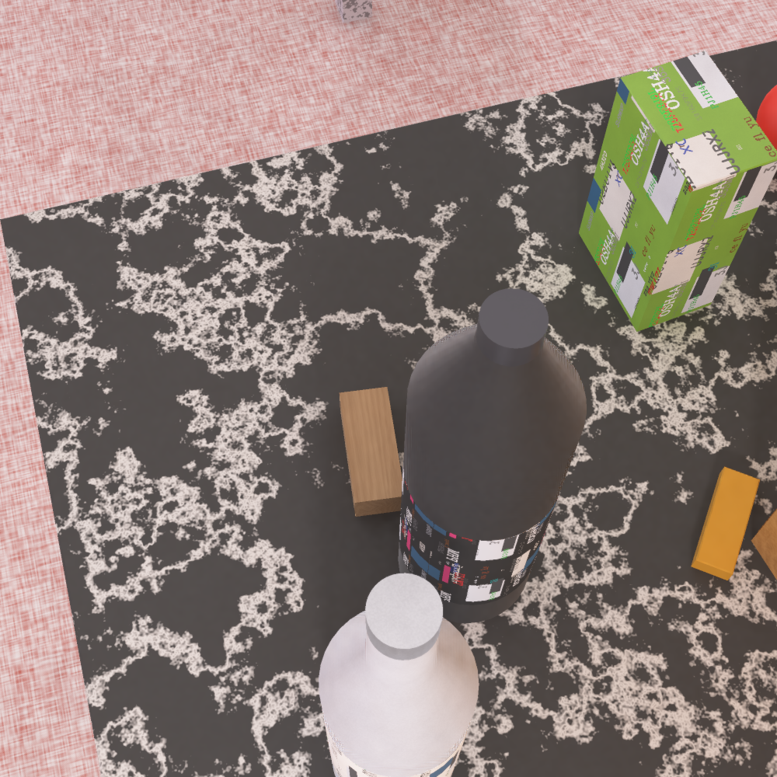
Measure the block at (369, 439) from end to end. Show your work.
True size ≈ 8.6 cm
Edge pixels: (363, 390), (380, 513)
Apparent size = √((380 - 363)² + (513 - 390)²) = 124 px
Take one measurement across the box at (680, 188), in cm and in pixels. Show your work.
True size ≈ 19.6 cm
Edge pixels: (643, 329), (714, 63)
Apparent size = √((714 - 643)² + (329 - 63)²) = 275 px
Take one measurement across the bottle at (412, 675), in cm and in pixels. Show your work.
True size ≈ 7.4 cm
Edge pixels: (319, 675), (477, 675)
Apparent size = 477 - 319 = 158 px
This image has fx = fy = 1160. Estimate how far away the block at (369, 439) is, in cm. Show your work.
Depth = focal length × true size / apparent size = 1160 × 8.6 / 124 = 80.5 cm
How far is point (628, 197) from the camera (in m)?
0.791
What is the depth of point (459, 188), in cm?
91.4
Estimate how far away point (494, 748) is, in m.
0.715
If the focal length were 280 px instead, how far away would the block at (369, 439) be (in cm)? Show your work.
Depth = focal length × true size / apparent size = 280 × 8.6 / 124 = 19.4 cm
